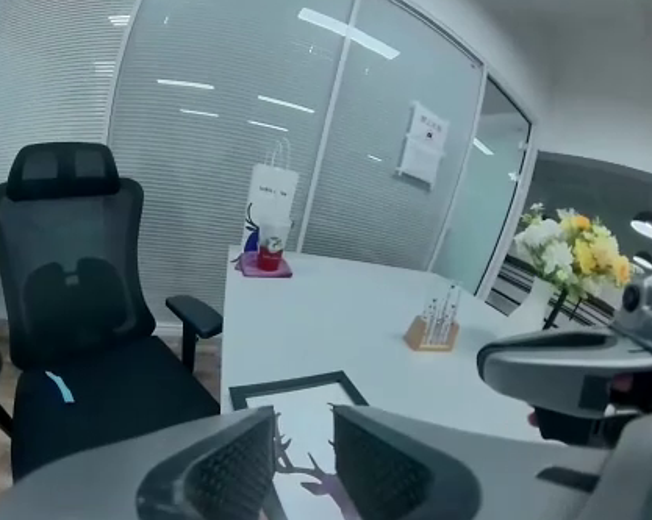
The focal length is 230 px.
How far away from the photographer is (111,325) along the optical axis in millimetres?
574

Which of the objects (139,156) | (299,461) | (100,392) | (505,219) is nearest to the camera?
(299,461)

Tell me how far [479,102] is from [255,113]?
165.6 cm

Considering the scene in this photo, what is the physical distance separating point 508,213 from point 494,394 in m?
2.423

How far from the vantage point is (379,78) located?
1.223 m

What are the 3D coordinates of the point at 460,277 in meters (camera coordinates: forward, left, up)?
(2.074, -1.271, -0.141)

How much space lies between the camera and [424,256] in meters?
1.764

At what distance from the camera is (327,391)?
261 mm

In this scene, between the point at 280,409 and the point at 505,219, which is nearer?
the point at 280,409

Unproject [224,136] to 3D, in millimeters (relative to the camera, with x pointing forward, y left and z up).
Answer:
(1073, 500, 639)

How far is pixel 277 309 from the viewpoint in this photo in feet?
1.452

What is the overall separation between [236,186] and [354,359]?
44.09 inches

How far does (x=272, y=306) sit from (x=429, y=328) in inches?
12.27

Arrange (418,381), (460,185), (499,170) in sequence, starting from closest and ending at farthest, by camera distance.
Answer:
(418,381)
(460,185)
(499,170)

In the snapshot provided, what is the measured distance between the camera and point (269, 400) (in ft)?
0.744

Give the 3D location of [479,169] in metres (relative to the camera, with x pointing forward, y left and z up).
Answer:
(1.767, -1.280, 0.779)

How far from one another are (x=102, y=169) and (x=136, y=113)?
0.593m

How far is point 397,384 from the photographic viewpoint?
0.312 m

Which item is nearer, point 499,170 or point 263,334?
point 263,334

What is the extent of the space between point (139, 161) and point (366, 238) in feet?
4.484

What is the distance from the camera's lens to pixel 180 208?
3.620ft

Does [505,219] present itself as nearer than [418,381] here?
No

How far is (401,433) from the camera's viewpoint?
6.6cm
